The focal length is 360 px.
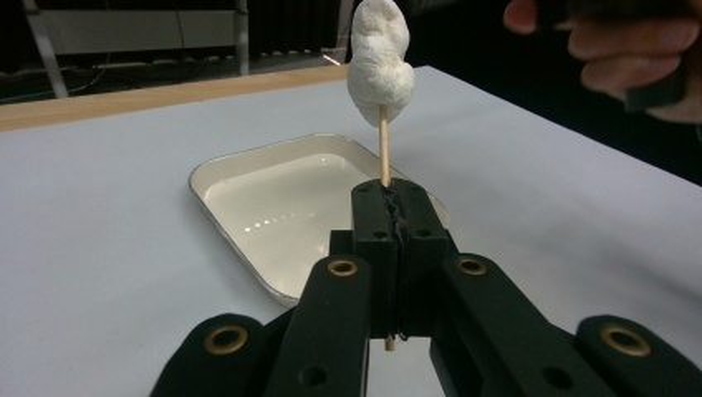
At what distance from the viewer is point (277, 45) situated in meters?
2.21

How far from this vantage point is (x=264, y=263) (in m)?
0.22

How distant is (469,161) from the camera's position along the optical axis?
376 mm

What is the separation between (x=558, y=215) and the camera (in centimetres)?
32.3

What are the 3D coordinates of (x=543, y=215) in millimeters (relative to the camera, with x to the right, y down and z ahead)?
(174, 16, 319)

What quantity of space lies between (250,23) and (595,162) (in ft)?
6.67

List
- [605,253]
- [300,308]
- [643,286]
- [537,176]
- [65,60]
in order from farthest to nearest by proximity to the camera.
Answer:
[65,60], [537,176], [605,253], [643,286], [300,308]

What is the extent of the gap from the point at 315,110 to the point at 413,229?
351mm

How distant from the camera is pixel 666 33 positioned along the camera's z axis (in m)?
0.18

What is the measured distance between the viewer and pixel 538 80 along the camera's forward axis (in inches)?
29.03

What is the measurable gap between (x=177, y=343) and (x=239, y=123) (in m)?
0.23

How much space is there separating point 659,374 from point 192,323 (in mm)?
190

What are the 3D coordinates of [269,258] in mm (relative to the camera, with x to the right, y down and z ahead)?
(-51, 38, 226)

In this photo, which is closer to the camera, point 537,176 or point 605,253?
point 605,253

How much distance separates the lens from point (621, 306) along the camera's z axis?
9.76 inches

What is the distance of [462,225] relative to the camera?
0.29 meters

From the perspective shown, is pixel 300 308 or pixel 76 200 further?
pixel 76 200

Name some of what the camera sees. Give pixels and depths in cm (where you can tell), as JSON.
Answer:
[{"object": "marshmallow", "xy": [378, 62], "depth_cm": 13.6}, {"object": "wooden skewer", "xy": [384, 153]}]
